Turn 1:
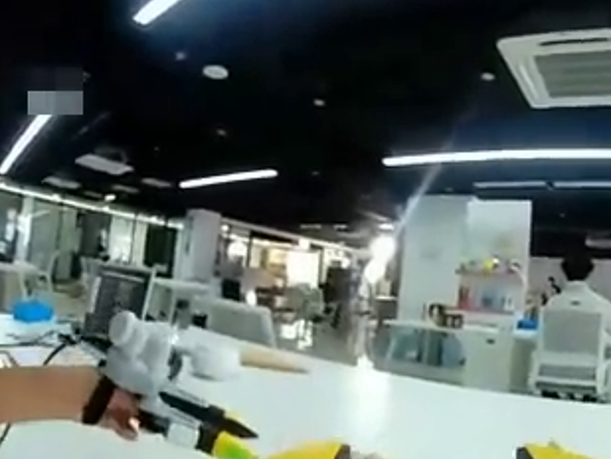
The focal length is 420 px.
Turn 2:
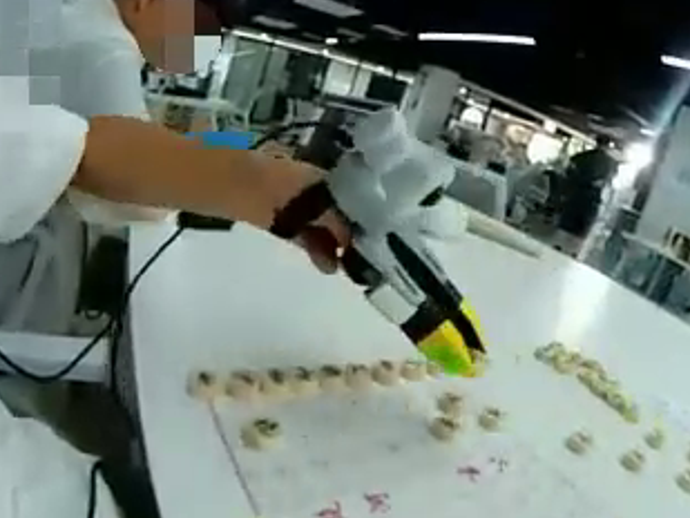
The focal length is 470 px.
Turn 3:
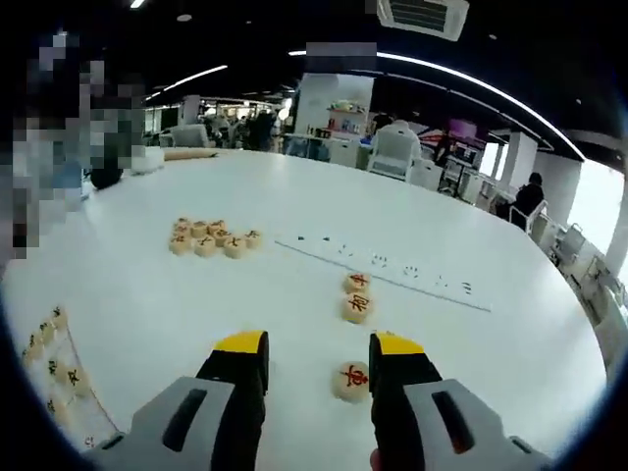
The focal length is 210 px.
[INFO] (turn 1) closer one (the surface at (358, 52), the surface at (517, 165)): The surface at (358, 52).
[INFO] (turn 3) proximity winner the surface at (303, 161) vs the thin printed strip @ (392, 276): The thin printed strip @ (392, 276).
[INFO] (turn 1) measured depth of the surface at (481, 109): 3.42 meters.
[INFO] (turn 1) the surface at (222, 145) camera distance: 4.90 meters.
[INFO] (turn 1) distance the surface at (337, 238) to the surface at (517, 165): 2.31 meters.
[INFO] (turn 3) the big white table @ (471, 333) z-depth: 0.15 meters.
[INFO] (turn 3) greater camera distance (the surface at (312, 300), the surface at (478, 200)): The surface at (478, 200).
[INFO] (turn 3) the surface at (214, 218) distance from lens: 0.30 meters.
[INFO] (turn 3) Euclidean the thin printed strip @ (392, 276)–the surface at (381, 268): 0.02 meters.
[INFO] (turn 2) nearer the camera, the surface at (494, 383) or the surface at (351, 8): The surface at (494, 383).
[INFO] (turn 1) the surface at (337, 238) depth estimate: 4.99 meters.
